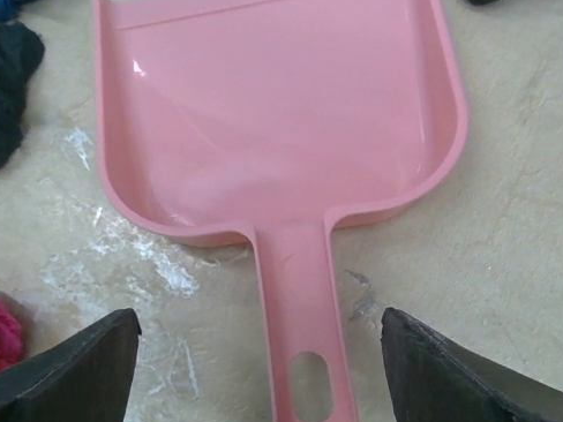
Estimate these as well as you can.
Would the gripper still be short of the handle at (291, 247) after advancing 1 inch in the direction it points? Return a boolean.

true

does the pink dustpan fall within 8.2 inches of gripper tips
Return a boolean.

true

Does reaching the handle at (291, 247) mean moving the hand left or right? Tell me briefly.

From what I can see, right.

